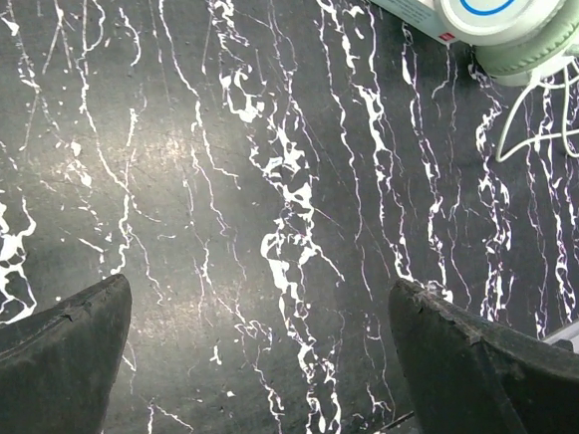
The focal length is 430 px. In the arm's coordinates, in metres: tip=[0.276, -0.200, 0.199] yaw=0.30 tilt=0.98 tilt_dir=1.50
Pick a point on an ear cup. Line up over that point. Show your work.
Ear cup: at (509, 59)
Going straight down, the gripper lands at: (140, 257)
Offset right in the picture ≈ 0.342 m
Offset up in the picture ≈ 0.191 m
Picture right, in the arm's axes = (cos(yaw), sin(yaw)) = (cos(0.30), sin(0.30)) = (0.955, 0.296)
Picture up, in the arm's axes = (-sin(yaw), cos(yaw)) = (-0.296, 0.955)
Move = offset right × picture right + offset up × picture up = 0.342 × (0.955, 0.296) + 0.191 × (-0.296, 0.955) = (0.270, 0.284) m
Target = tip + move = (0.276, -0.200) + (0.270, 0.284) = (0.546, 0.084) m
Distance to move = √(0.270² + 0.284²) = 0.392 m
Lined up already (within 0.02 m)? 0.392 ≥ 0.02, so no
